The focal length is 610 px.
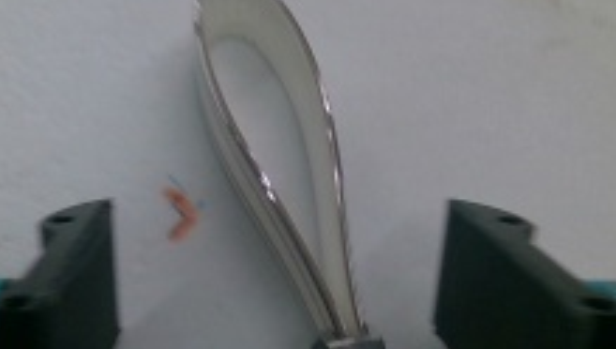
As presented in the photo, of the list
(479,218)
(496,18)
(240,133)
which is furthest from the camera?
(496,18)

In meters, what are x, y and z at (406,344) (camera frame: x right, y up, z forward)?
(0.017, -0.031, 0.111)

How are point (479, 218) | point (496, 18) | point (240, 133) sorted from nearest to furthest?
point (479, 218) → point (240, 133) → point (496, 18)

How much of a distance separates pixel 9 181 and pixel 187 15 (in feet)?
0.177

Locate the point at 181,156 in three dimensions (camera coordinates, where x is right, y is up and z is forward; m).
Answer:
(-0.026, 0.004, 0.122)

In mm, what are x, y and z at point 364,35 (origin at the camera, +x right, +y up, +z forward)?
(12, 31, 143)

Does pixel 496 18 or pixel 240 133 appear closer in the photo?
pixel 240 133

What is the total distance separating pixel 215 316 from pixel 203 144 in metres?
0.036

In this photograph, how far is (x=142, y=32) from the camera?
0.443ft

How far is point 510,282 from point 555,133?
6.6 centimetres

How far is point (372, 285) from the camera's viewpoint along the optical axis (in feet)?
0.378

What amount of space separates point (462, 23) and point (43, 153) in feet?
0.317

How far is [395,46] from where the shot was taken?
0.142m

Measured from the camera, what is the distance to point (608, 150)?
137 millimetres

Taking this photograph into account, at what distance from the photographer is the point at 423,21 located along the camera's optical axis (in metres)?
0.147

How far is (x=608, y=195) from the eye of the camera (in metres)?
0.131

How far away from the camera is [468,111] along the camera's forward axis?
137mm

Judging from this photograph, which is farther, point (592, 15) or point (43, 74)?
point (592, 15)

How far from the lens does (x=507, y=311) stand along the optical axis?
0.080 metres

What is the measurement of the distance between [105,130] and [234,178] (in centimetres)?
2.9

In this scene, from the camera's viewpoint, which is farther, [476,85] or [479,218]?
[476,85]

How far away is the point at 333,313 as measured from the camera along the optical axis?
106 millimetres
